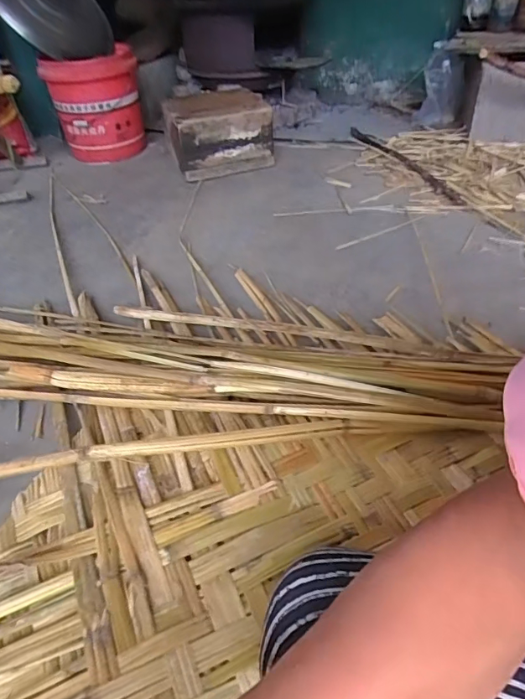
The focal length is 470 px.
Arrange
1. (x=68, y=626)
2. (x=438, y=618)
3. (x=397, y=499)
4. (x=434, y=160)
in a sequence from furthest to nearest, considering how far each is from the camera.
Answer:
(x=434, y=160) → (x=397, y=499) → (x=68, y=626) → (x=438, y=618)

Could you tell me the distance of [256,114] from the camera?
1.25 m

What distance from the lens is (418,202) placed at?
1.12 metres

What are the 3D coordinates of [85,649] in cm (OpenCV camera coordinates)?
(-15.0, 25.6, 40.0)

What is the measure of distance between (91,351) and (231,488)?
0.996 ft

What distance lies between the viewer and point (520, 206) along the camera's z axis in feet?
3.44

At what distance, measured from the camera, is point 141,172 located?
55.18 inches

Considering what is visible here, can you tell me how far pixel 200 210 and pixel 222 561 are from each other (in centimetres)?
86.0

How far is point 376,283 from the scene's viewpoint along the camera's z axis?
86.5 centimetres

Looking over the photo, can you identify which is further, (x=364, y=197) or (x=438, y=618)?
(x=364, y=197)

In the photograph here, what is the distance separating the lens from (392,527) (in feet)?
1.58

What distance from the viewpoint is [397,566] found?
0.859ft

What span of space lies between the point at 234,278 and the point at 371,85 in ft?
4.59

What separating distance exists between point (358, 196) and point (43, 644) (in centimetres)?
106.6

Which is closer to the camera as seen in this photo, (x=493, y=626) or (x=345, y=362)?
(x=493, y=626)

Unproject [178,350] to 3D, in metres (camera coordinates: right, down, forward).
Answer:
(-0.116, 0.002, 0.645)

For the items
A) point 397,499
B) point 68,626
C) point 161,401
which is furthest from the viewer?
point 161,401

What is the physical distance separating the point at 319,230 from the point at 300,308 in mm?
329

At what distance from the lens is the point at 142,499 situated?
51.4cm

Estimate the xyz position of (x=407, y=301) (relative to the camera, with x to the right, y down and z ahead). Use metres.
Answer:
(0.250, -0.083, 0.812)

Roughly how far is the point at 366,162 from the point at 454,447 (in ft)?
3.30

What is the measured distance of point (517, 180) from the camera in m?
1.19

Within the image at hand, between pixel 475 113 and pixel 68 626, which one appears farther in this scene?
pixel 475 113
